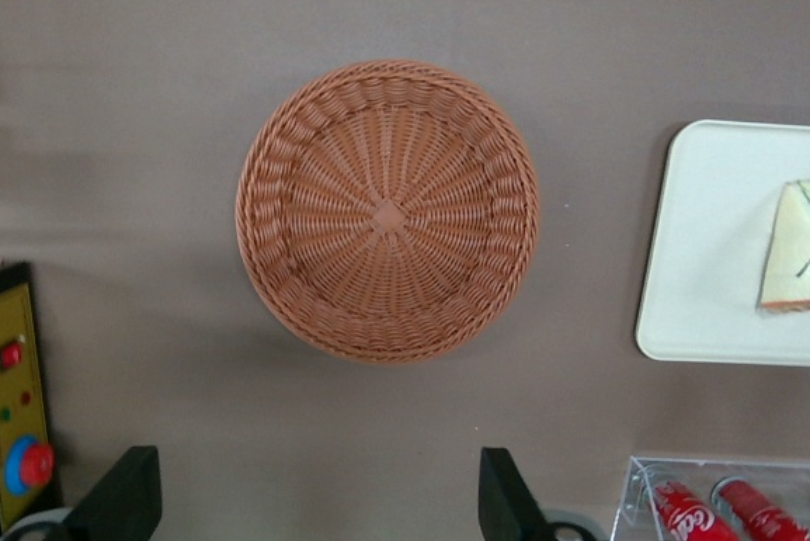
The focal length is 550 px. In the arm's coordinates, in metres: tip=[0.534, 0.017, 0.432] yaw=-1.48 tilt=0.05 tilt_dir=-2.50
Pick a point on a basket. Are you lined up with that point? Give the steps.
Basket: pixel (386, 203)
Going straight down, the gripper lands at: (339, 247)
Error right in the image ≈ 0.049 m
Error up in the image ≈ 0.046 m
Image right, in the arm's axes = (cos(yaw), sin(yaw)) = (cos(-1.48), sin(-1.48)) = (0.091, -0.996)
Image up, in the arm's axes = (-sin(yaw), cos(yaw)) = (0.996, 0.091)
Move = error right × image right + error up × image up = 0.049 × (0.091, -0.996) + 0.046 × (0.996, 0.091) = (0.050, -0.045) m
Goal = tip + move = (0.534, 0.017) + (0.050, -0.045) = (0.584, -0.028) m
Length of the move = √(0.050² + (-0.045)²) = 0.067 m
Lined up (within 0.02 m)? 0.067 ≥ 0.02, so no
